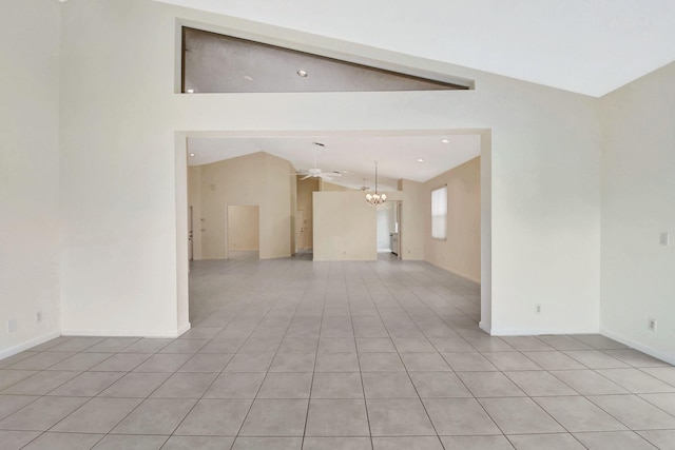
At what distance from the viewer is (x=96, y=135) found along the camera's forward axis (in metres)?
3.62

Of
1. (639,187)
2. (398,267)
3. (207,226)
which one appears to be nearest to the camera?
(639,187)

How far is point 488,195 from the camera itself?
12.1 ft

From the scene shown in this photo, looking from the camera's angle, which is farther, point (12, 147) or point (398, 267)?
point (398, 267)

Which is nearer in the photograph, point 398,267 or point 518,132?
point 518,132

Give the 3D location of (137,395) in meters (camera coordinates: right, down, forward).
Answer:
(-1.48, 1.27, 2.40)

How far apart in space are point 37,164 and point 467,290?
6441mm

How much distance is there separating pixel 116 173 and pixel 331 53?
9.13ft

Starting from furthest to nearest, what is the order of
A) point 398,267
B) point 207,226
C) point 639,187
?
1. point 207,226
2. point 398,267
3. point 639,187

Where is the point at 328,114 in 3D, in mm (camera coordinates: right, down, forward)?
(-101, -1250, 3658)

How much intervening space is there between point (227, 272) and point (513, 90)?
7.56 meters

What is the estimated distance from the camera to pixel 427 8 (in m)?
2.78

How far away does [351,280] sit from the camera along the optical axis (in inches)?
285

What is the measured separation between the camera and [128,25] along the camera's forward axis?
3635mm

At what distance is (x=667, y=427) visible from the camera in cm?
199

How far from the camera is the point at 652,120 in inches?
117

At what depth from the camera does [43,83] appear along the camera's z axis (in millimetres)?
3473

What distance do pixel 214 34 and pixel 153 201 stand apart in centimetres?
210

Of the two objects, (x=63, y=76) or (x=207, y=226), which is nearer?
(x=63, y=76)

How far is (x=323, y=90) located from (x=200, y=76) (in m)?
1.49

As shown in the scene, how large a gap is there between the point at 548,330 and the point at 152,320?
445cm

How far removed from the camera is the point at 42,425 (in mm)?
2053

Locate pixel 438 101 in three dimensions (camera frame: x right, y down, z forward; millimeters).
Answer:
(1129, -1383, 3633)
